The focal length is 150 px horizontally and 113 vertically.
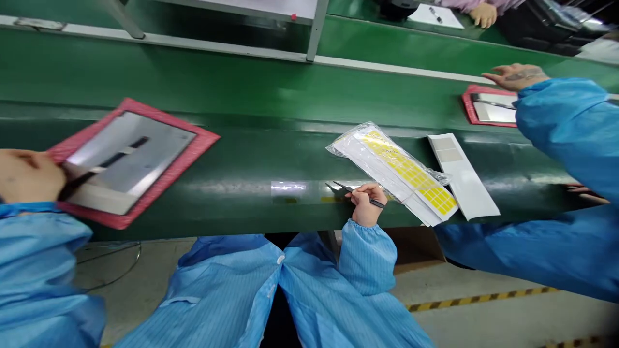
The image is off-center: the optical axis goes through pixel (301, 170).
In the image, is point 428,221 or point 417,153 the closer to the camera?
point 428,221

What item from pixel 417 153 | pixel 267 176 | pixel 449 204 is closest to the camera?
pixel 267 176

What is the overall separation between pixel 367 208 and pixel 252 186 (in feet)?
0.792

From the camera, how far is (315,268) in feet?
1.182

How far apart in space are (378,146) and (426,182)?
0.564 ft

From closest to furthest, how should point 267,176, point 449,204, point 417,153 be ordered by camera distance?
1. point 267,176
2. point 449,204
3. point 417,153

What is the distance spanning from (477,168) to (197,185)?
747mm

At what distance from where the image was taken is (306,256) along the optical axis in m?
0.377

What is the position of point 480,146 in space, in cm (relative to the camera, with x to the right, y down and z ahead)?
(53.6, -9.6, 45.1)

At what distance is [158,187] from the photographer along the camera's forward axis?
0.296m

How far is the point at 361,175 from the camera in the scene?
14.76 inches

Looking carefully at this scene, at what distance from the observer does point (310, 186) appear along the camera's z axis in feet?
1.130

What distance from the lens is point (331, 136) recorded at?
0.387 m

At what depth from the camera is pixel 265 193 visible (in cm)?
33.0

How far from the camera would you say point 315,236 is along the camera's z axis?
0.483m

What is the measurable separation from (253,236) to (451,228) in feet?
2.301

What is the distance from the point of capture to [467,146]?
45.8 centimetres

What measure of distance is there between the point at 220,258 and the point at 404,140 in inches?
24.41

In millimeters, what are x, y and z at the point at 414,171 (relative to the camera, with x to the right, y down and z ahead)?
(287, 3, 383)

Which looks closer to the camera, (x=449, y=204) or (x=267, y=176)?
(x=267, y=176)

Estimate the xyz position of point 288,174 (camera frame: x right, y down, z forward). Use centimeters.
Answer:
(-3.3, 1.2, 34.5)

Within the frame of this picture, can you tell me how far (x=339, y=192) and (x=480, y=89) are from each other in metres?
0.685
